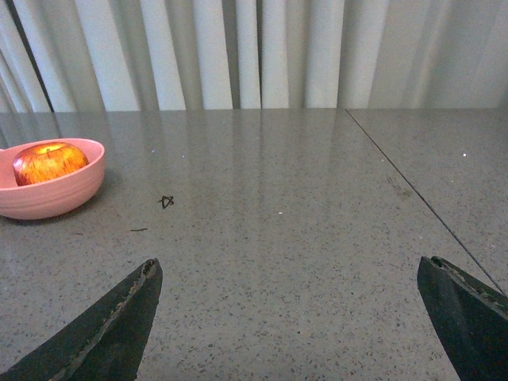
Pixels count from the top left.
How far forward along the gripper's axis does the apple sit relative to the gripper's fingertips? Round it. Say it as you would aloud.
twenty-two centimetres
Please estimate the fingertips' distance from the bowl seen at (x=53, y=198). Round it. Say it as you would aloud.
twenty-nine centimetres
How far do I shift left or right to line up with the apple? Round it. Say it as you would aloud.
left: twenty-three centimetres
